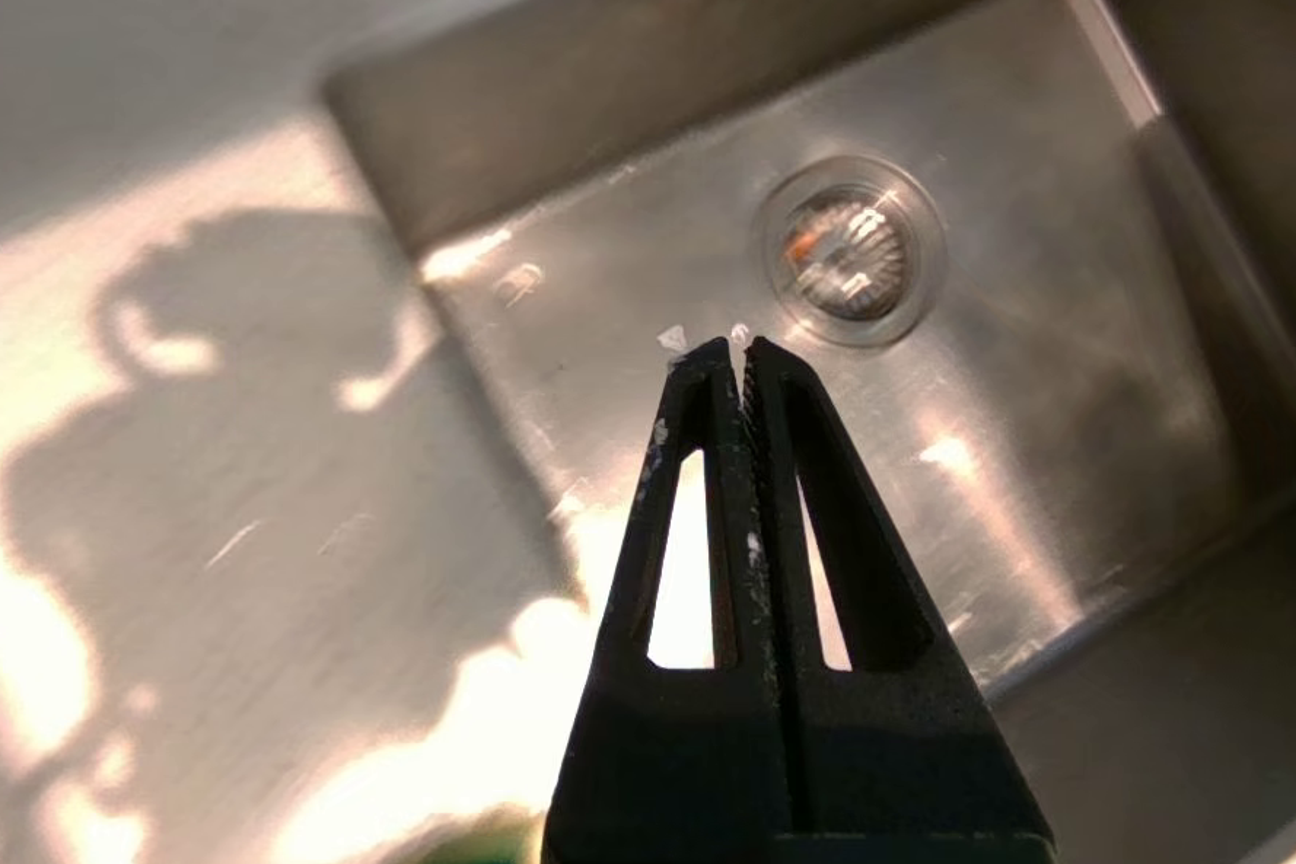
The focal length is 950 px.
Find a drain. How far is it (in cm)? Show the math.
Position in the image: (847, 217)
Opposite edges: (850, 158), (850, 344)
Size in the image = 344 − 158 = 186 px
Physical size ≈ 11.0 cm
Depth = focal length × physical size / size in the image = 950 × 11.0 / 186 = 56.2 cm
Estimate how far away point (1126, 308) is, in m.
0.559
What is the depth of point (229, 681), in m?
0.266
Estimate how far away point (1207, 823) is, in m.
0.364
